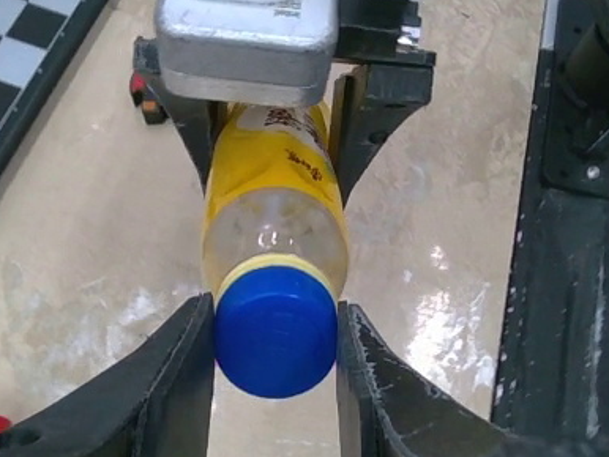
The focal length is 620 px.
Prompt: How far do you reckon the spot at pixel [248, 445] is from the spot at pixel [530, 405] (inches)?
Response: 7in

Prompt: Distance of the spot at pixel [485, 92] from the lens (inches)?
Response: 20in

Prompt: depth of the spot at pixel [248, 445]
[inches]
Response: 15in

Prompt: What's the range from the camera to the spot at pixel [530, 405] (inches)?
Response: 16in

